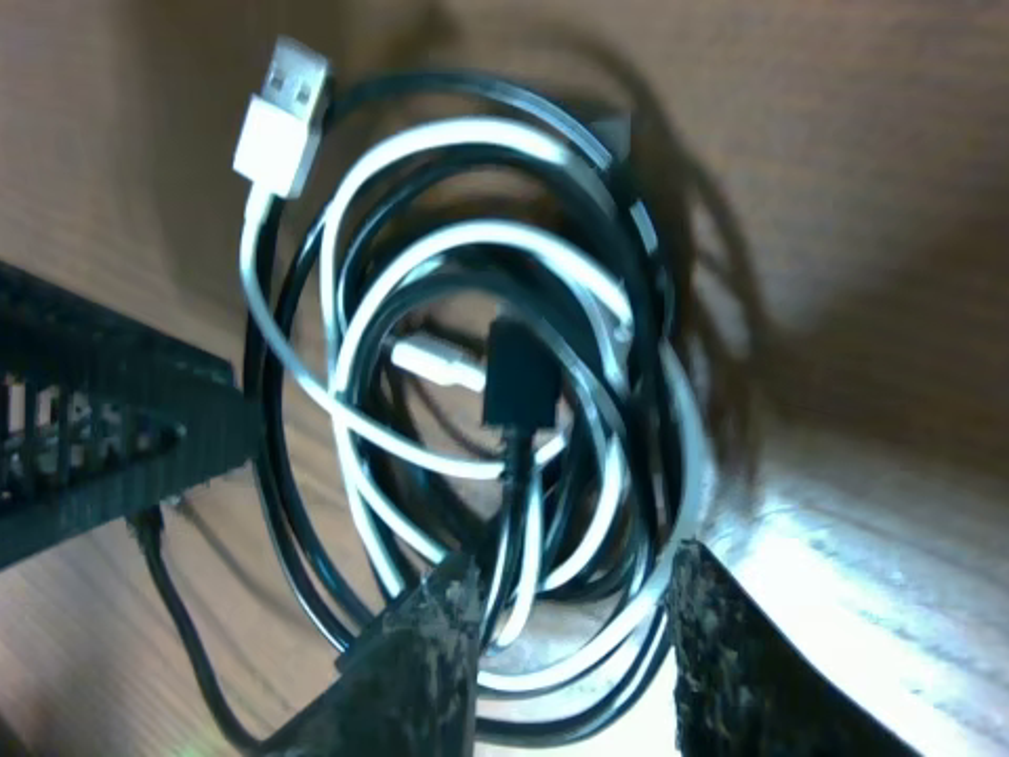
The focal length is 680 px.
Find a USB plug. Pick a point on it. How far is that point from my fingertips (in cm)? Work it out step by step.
Where the fingertips would meet: pixel (555, 626), depth ≈ 9.5 cm
USB plug: pixel (280, 133), depth ≈ 15.2 cm
Forward = object depth − fingertip depth = 15.2 − 9.5 = 5.7 cm
Right of the fingertips ≈ -6.2 cm
Down from the fingertips ≈ -8.9 cm
Straight-line distance = √(forward² + right² + down²) = √(5.7² + (-6.2)² + (-8.9)²) = 12.3 cm
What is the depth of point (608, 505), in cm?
12.6
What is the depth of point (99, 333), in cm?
13.3
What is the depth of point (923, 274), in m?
0.110
